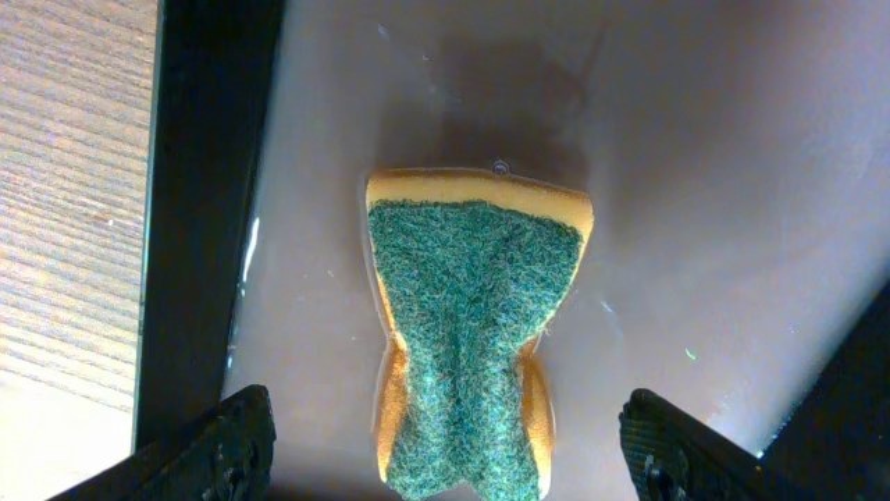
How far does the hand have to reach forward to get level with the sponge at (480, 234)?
2.7 cm
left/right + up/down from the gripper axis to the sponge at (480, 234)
0.8 cm right, then 2.9 cm up
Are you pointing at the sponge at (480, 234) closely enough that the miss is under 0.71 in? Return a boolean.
false
